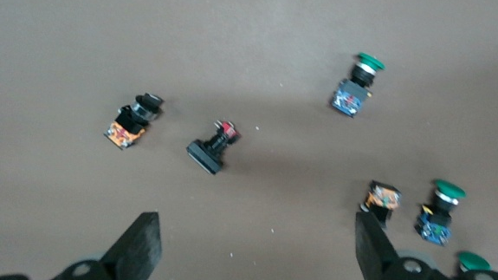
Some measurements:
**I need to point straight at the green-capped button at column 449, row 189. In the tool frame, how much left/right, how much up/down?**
23.4 cm right, then 8.5 cm down

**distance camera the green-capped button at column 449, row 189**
approx. 43.3 cm

